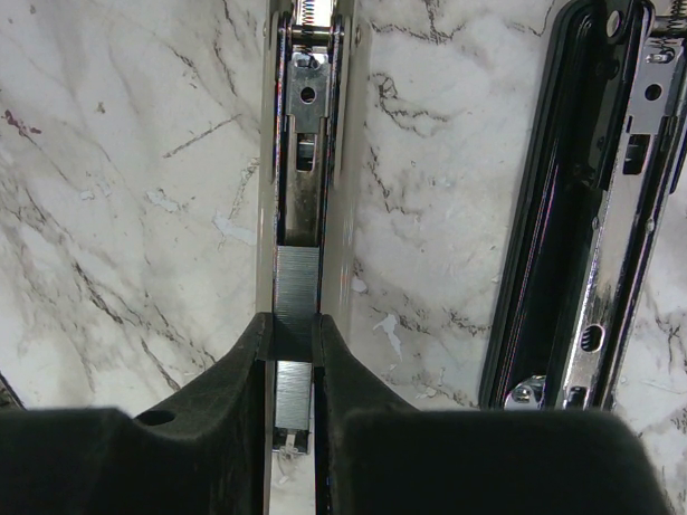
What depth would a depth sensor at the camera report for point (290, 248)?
5.6 in.
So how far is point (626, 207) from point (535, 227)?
1.1 in.
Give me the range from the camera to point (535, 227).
6.3 in.
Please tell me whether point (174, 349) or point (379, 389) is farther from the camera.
Point (174, 349).
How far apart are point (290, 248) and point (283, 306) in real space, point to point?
0.7 in.
